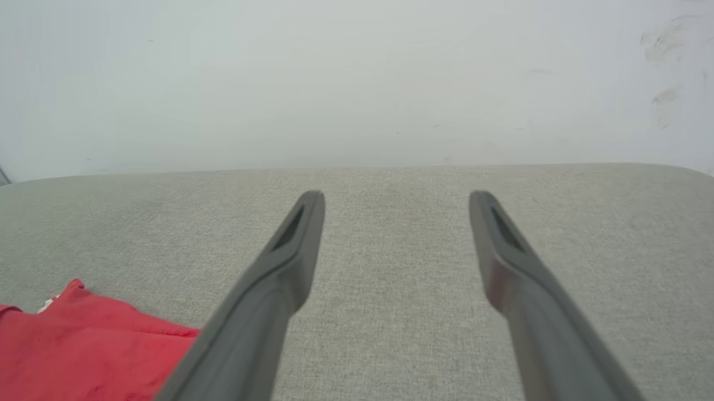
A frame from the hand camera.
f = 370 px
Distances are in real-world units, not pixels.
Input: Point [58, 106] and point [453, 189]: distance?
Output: 32.3 in.
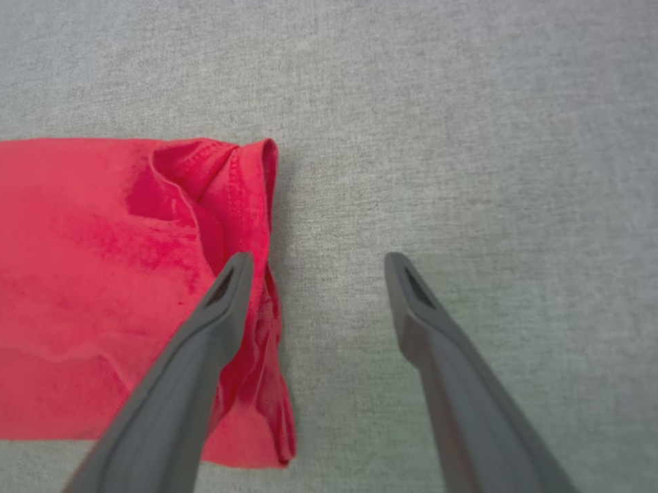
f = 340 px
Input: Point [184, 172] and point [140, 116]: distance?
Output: 2.1 in.
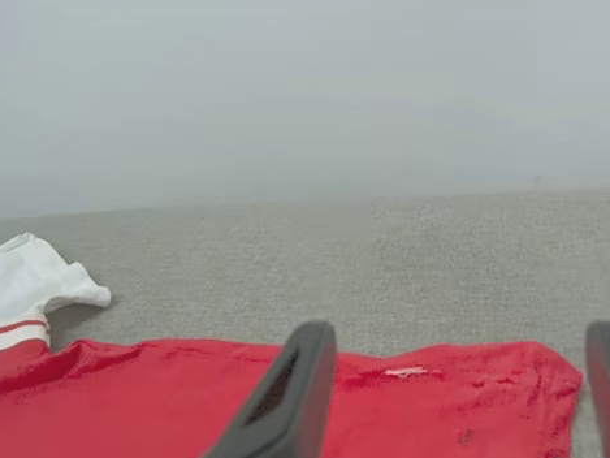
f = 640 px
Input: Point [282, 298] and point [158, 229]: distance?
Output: 6.2 in.
